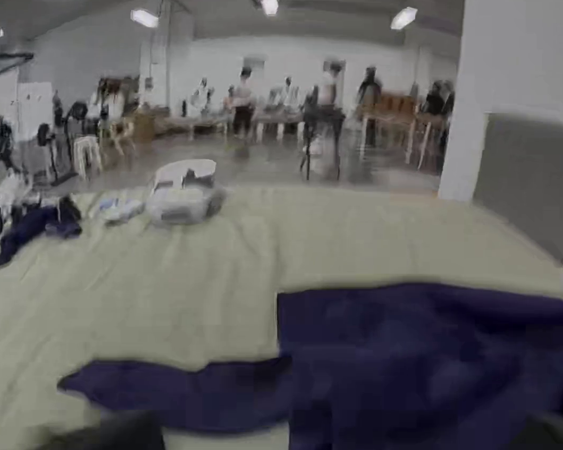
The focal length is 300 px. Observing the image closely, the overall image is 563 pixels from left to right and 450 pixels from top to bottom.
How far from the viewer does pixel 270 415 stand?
263 millimetres

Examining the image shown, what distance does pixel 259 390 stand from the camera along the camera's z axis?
11.49 inches

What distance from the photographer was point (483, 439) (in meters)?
0.19

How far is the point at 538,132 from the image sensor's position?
0.66 metres

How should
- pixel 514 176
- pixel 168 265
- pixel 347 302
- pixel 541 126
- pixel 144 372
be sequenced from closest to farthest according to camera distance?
pixel 144 372 → pixel 347 302 → pixel 168 265 → pixel 541 126 → pixel 514 176

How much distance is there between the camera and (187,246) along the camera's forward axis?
62.6 centimetres

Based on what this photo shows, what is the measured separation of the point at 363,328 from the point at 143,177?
3.68 m

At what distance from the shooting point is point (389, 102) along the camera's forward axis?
3936mm

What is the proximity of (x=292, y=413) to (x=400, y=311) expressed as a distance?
22.2cm

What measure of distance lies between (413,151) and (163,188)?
14.963 ft

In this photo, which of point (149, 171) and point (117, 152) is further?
point (117, 152)

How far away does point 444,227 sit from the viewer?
28.88 inches

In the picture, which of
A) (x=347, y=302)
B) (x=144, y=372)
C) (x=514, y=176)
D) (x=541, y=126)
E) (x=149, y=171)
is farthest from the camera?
(x=149, y=171)

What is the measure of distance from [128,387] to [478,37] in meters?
1.71

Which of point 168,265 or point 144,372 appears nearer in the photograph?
point 144,372

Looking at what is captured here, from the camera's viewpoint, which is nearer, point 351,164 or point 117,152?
point 351,164

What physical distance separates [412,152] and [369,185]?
7.012 feet

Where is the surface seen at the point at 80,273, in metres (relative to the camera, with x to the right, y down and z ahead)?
(-0.420, 0.079, 0.540)

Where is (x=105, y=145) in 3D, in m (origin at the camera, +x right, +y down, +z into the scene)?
(-2.855, -1.346, 4.367)

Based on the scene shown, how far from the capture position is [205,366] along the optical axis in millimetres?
331

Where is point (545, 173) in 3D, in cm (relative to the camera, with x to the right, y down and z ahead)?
(73.0, -18.3, 63.2)

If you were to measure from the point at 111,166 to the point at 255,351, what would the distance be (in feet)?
16.11

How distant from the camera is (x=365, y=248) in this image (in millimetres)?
611
